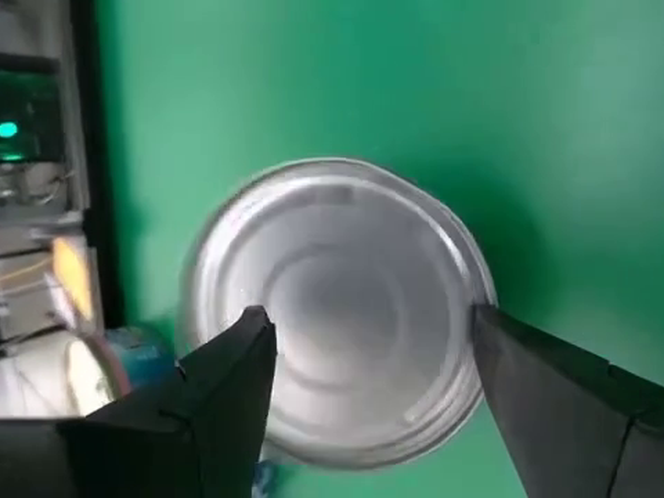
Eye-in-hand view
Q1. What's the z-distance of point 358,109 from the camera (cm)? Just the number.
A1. 15.9

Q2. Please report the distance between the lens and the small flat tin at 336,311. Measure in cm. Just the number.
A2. 12.1

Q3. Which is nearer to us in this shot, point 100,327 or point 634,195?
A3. point 634,195

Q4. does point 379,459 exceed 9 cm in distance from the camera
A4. Yes

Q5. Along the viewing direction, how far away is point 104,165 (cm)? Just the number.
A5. 30.6

